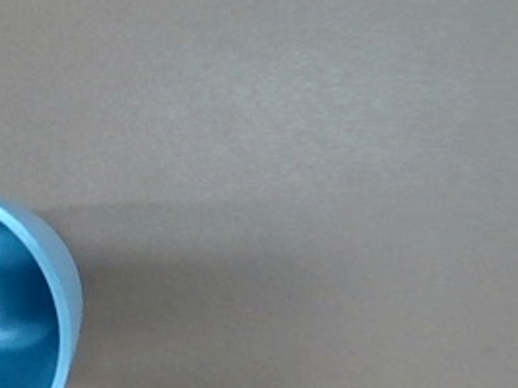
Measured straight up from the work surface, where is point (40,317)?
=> Its height is 0.0 inches.
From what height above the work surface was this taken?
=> It's 10.9 inches up.
